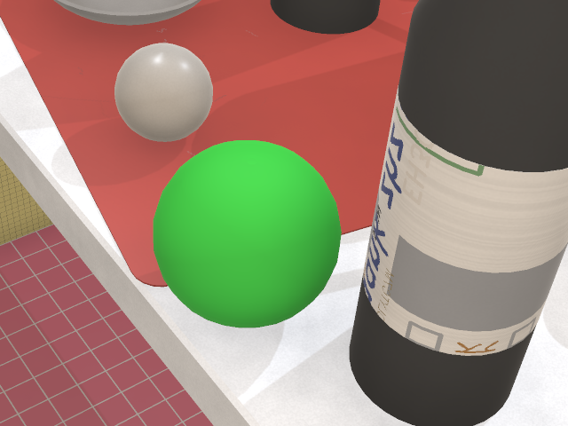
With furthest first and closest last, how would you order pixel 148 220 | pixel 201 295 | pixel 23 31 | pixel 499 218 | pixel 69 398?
pixel 69 398
pixel 23 31
pixel 148 220
pixel 201 295
pixel 499 218

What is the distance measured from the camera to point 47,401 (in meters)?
1.142

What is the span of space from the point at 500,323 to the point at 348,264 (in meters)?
0.100

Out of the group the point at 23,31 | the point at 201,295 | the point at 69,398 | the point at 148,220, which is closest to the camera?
the point at 201,295

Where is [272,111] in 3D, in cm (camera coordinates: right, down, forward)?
(-0.5, -4.8, 45.3)

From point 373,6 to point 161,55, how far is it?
15.1 cm

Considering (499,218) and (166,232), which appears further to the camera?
(166,232)

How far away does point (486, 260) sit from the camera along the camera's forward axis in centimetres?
27.3

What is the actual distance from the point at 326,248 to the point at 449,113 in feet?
0.294

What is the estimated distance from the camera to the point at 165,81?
40.0 centimetres

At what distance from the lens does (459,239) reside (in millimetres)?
270

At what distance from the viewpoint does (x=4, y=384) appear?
1.155 meters

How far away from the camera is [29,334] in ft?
3.987

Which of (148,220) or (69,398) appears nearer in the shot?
(148,220)

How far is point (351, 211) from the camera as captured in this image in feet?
1.330

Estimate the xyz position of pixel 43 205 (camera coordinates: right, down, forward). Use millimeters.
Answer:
(-107, -3, 429)

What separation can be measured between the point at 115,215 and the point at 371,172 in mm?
114

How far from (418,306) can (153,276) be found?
0.119 m

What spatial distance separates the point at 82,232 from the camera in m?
0.398

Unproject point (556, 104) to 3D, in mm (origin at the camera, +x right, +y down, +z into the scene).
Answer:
(67, -27, 236)

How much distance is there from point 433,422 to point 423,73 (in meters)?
0.131

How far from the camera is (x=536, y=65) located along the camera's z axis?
232 millimetres

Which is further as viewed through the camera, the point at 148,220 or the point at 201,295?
the point at 148,220
